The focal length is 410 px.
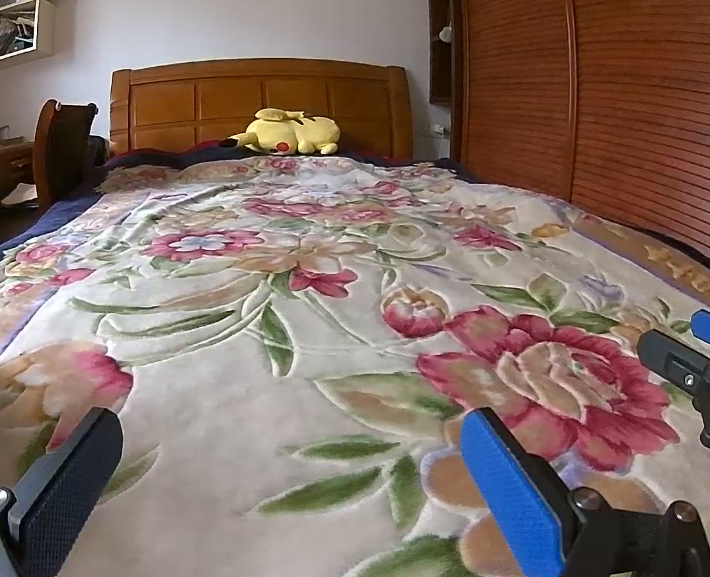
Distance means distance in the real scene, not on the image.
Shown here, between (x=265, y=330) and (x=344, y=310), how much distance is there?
0.080 metres

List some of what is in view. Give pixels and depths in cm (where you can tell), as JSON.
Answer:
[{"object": "slatted wooden wardrobe", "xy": [631, 87]}, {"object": "floral blanket", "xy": [301, 318], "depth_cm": 35.8}, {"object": "wooden headboard", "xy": [261, 104], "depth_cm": 165.8}, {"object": "yellow plush toy", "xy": [287, 131], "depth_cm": 153.7}]

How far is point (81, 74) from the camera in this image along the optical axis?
1.392 metres

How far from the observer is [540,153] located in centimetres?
120.6

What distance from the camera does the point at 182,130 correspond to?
1.576 m

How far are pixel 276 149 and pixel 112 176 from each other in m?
0.644

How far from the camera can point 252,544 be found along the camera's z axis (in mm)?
153

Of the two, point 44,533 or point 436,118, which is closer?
point 44,533

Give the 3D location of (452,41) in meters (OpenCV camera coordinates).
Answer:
(0.464, -1.062, 1.512)

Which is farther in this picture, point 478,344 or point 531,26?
point 531,26

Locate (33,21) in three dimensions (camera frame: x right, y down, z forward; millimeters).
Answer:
(-1342, -1221, 1074)

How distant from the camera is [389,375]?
285 millimetres

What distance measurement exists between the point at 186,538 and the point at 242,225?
612 mm

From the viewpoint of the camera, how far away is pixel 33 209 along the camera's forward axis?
3.541ft

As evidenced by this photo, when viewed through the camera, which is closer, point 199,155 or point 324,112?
point 199,155

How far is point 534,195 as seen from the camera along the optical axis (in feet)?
2.984

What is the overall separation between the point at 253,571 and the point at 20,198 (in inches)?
61.73

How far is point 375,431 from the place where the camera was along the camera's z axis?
0.231m
